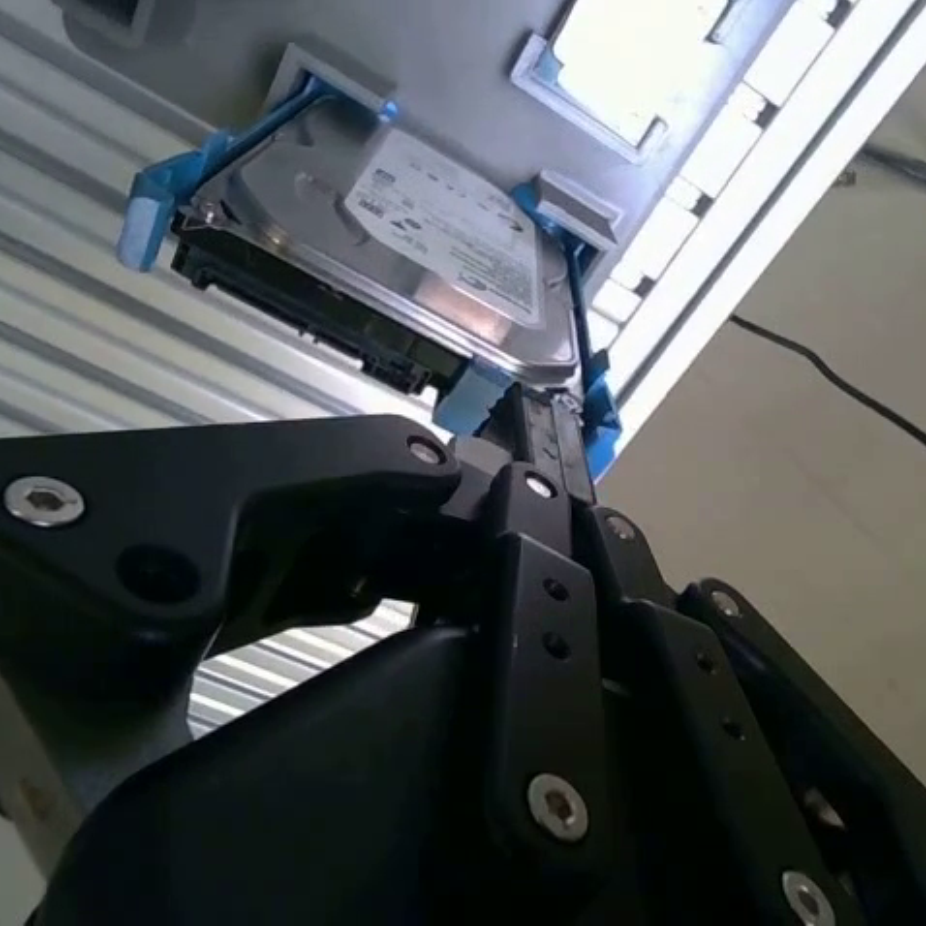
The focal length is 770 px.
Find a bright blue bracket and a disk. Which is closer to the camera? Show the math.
Bright blue bracket: at (154, 212), depth ≈ 15.2 cm
Disk: at (403, 227), depth ≈ 20.1 cm
Depths: 15.2 < 20.1
Closer to the camera: bright blue bracket
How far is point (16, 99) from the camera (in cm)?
29.2
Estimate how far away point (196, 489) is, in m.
0.081
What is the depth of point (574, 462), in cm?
14.4
